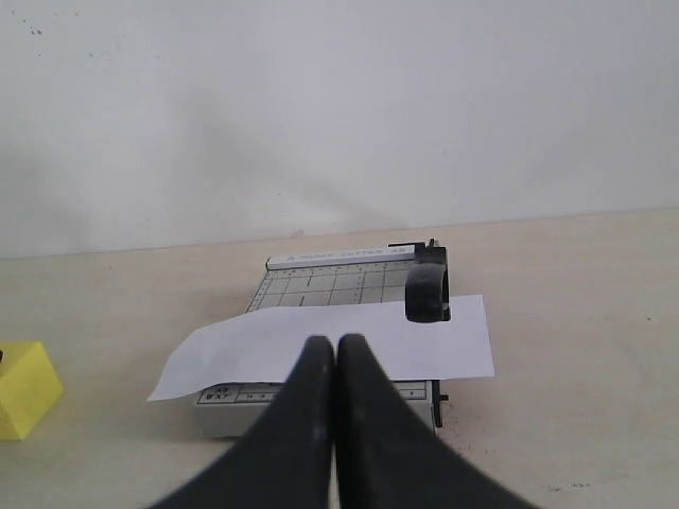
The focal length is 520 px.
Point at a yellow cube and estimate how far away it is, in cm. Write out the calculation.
Location: (32, 387)
Edge pixels: (31, 341), (31, 428)
Size in pixels = 428 - 341 = 87 px
Physical size ≈ 7.5 cm
Depth = focal length · physical size / size in pixels = 520 · 7.5 / 87 = 44.8 cm
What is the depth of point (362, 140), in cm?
65.3
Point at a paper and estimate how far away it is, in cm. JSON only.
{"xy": [253, 347], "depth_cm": 44.2}
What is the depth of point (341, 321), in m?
0.454
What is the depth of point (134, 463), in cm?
40.3
